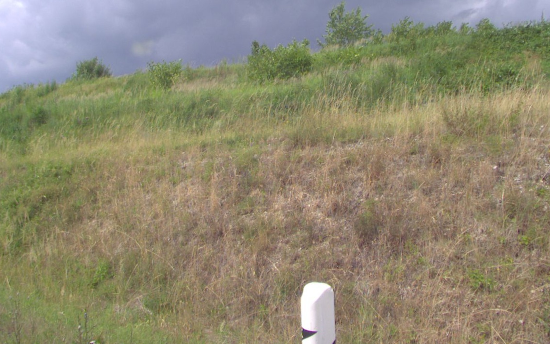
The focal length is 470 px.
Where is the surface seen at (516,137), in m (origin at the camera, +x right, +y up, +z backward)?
(3.22, 0.45, -6.44)

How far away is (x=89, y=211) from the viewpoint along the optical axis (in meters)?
8.46

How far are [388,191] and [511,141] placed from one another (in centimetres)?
172

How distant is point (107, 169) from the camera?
9284 millimetres

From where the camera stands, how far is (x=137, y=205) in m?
7.97

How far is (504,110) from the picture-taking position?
7737 millimetres

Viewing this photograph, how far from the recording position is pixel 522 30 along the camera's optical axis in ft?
65.5

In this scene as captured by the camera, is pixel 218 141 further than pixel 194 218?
Yes

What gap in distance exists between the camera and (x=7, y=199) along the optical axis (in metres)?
9.52

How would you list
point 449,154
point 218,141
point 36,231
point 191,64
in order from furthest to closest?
point 191,64 > point 218,141 > point 36,231 > point 449,154

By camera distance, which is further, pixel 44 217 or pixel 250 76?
pixel 250 76

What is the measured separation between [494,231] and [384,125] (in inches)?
129

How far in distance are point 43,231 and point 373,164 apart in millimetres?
5857

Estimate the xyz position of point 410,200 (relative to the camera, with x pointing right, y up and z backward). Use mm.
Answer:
(1694, -338, -6046)

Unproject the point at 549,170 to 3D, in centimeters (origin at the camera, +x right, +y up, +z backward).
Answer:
(321, 2, -567)

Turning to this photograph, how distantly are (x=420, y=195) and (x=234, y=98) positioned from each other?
42.3ft

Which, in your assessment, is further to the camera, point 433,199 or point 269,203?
point 269,203

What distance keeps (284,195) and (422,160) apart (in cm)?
199

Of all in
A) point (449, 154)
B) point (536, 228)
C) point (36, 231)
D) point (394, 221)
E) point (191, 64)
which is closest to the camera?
point (536, 228)

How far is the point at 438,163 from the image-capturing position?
635 centimetres

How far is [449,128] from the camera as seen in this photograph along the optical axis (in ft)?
24.2

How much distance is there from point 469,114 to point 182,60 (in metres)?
20.7

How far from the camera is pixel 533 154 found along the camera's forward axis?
5870 millimetres
